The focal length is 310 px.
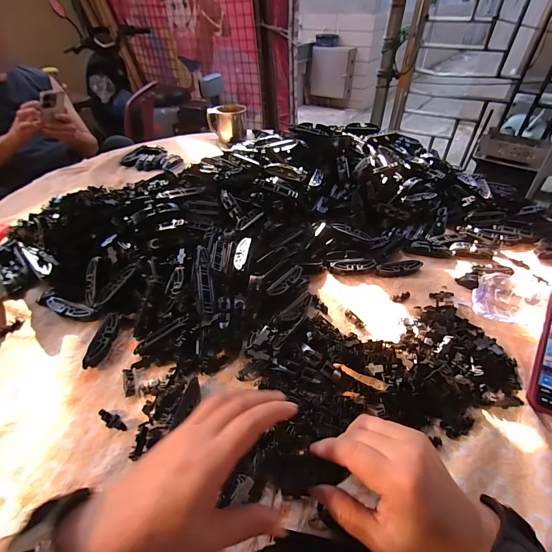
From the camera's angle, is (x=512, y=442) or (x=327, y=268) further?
(x=327, y=268)

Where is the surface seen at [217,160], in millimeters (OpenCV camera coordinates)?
(-117, -229, 613)

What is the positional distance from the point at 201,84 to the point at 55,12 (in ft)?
3.067

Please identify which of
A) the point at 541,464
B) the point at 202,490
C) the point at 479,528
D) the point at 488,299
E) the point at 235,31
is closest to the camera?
the point at 202,490

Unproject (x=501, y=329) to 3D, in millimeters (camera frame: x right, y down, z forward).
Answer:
(302, 72, 412)

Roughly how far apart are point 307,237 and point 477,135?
7.082ft

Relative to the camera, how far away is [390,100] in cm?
204.2

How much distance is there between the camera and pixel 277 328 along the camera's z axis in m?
0.387

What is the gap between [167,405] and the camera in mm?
326

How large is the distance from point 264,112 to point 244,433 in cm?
267.0

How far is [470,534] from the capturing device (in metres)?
0.204

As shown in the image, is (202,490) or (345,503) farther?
(345,503)

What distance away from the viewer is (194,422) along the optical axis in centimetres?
22.0

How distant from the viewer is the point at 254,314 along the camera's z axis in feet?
1.304

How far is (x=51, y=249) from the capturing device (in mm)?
438

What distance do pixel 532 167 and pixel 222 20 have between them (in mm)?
2192

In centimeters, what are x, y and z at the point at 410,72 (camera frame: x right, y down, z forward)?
(82.1, -124.5, 188.4)

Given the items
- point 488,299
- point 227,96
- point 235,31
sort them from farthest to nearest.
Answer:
point 227,96
point 235,31
point 488,299

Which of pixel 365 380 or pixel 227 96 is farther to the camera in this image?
pixel 227 96

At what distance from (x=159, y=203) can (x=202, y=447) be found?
0.392 m

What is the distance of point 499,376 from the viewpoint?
1.168ft

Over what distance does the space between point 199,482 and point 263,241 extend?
0.358 m

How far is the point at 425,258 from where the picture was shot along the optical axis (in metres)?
0.524
